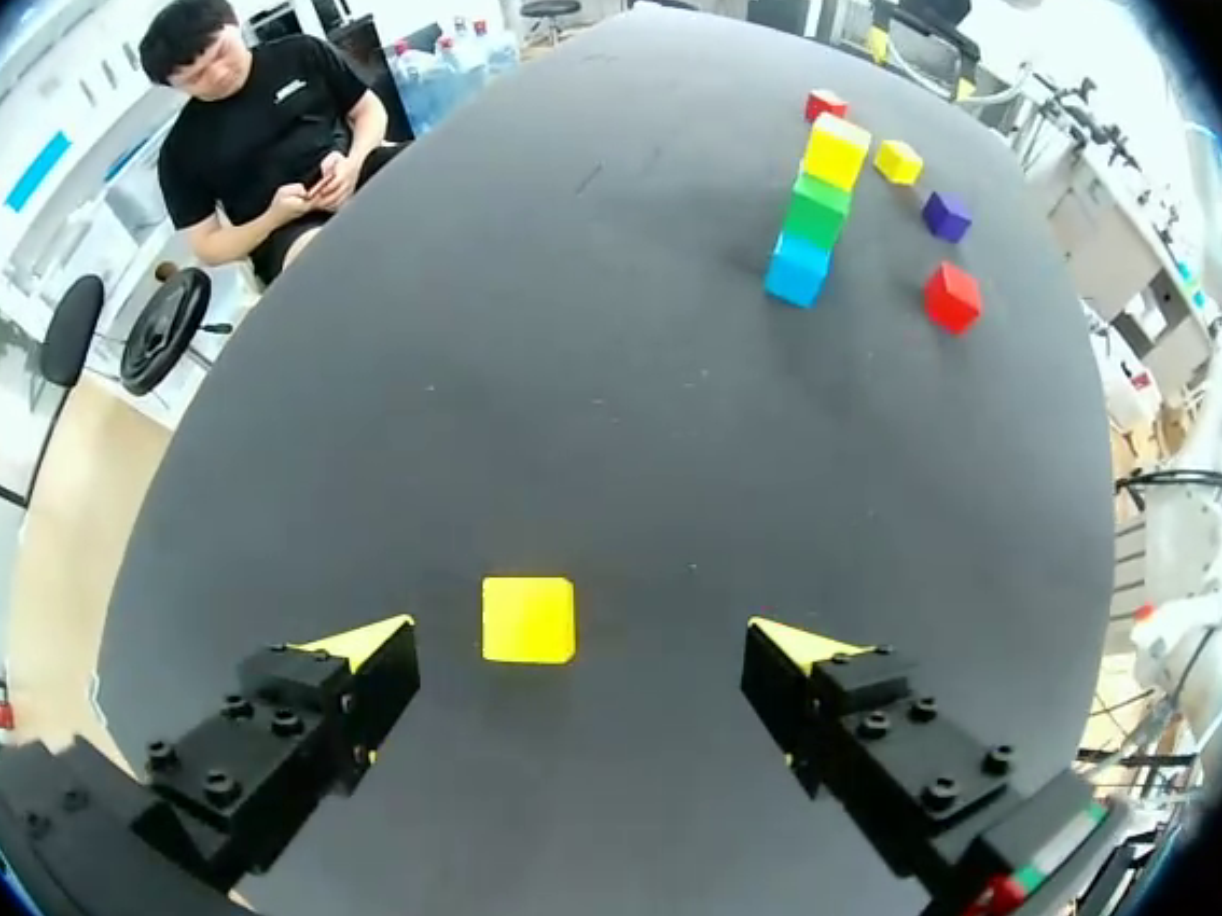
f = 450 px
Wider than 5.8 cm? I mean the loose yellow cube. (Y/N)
N
